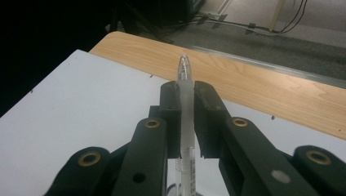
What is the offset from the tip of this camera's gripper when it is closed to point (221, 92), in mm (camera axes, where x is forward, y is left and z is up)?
(185, -73, 15)

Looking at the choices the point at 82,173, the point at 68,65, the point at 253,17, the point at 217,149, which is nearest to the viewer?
the point at 82,173

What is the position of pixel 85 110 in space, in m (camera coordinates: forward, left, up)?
(0.293, 0.145, -0.020)

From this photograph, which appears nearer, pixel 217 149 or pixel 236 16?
pixel 217 149

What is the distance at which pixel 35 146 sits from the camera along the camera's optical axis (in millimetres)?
266

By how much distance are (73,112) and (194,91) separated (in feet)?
0.87

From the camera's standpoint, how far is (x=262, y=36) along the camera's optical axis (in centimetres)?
129.9

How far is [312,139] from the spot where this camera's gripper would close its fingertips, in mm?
201

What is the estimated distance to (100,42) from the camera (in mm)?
422

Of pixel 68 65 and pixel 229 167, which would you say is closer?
pixel 229 167

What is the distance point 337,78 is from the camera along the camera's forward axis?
102.4 cm

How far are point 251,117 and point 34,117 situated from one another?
13.65 inches

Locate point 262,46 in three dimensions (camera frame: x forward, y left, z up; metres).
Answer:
(1.244, -0.631, 0.365)

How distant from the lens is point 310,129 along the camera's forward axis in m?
0.23

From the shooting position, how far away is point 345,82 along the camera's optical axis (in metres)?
1.00

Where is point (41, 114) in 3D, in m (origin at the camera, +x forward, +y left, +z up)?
(0.299, 0.224, -0.029)

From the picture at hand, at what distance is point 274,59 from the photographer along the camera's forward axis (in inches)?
45.89

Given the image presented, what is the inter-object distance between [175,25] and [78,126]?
1354 millimetres

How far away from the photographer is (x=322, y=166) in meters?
0.05

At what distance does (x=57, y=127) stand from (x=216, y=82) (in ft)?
0.90

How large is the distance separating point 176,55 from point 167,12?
1.15m

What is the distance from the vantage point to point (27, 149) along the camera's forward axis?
0.871 feet

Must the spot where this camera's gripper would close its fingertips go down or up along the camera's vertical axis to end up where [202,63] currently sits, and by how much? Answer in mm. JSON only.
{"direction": "up", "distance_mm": 73}

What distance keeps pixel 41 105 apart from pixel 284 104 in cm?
40.6

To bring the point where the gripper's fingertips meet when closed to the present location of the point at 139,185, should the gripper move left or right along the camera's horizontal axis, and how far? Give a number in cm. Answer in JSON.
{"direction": "left", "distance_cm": 1.7}

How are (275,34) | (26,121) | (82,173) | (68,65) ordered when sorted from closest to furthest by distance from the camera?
(82,173), (26,121), (68,65), (275,34)

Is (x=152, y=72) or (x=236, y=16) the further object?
(x=236, y=16)
